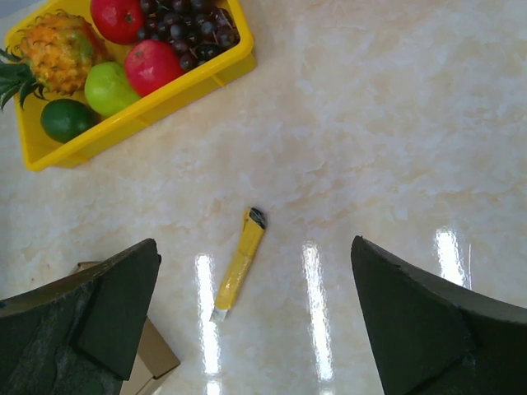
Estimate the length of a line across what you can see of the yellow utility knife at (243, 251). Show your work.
Actual size ≈ 14.7 cm
Endpoints: (221, 321), (258, 209)
Size in the image = √((258 − 221)² + (321 − 209)²) = 118 px
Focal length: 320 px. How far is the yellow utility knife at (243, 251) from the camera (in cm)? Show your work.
Depth = focal length × actual size / size in the image = 320 × 14.7 / 118 = 39.9 cm
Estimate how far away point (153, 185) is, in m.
0.457
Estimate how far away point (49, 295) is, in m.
0.082
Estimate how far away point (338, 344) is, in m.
0.351
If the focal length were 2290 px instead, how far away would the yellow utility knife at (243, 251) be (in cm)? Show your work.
Depth = focal length × actual size / size in the image = 2290 × 14.7 / 118 = 285.3 cm
